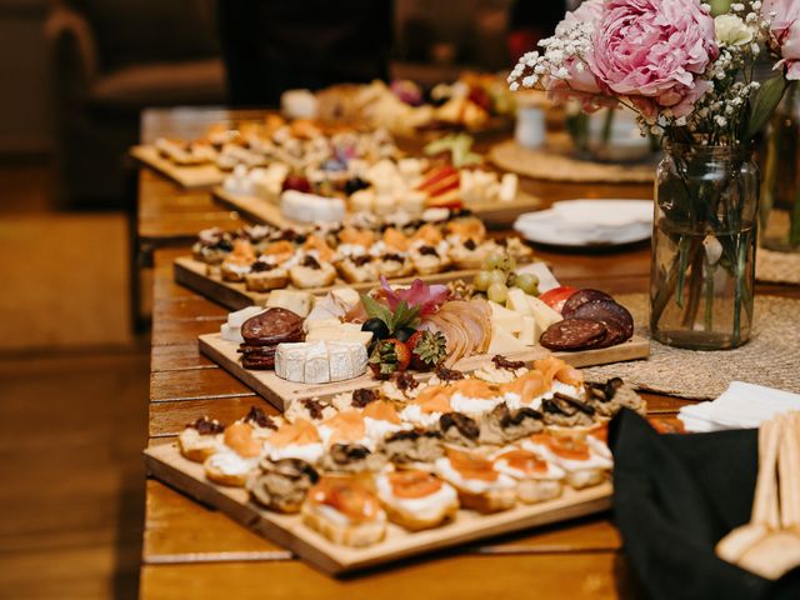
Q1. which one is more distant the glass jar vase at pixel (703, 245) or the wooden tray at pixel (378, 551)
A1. Looks like the glass jar vase.

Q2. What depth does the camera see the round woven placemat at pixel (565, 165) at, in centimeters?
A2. About 289.3 centimeters.

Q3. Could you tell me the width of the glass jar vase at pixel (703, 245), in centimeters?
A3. I'd say 9.5 centimeters.

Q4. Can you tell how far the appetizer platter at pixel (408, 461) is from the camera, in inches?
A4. About 58.9 inches from the camera.

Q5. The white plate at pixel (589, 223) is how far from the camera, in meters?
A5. 2.343 meters.

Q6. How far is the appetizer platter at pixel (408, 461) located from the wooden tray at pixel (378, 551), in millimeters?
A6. roughly 119 millimeters

